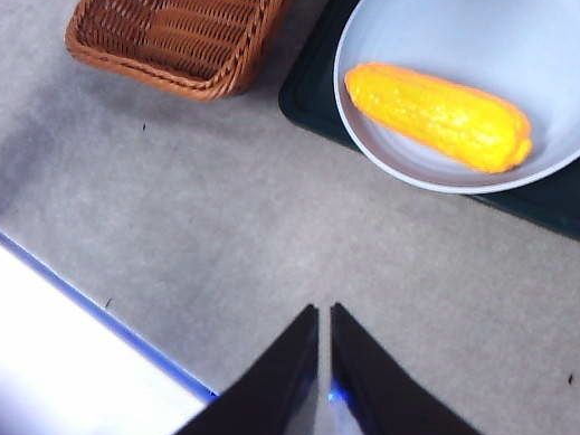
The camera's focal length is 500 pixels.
### The corn, length end to end, in mm? Roughly is fine. Digits only.
133

### How far into the scene is the corn, counting from the camera, in mm? Roughly is fine. Digits only.
312

### Give your best guess for how wide the corn is. I need it in mm. Roughly is fine. Digits only.
42

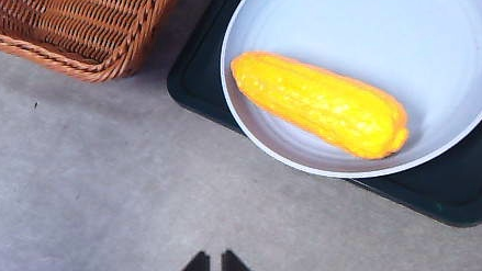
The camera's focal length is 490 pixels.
### How far into the scene is the corn, counting from the camera, in mm? Roughly is fine. Digits only.
320

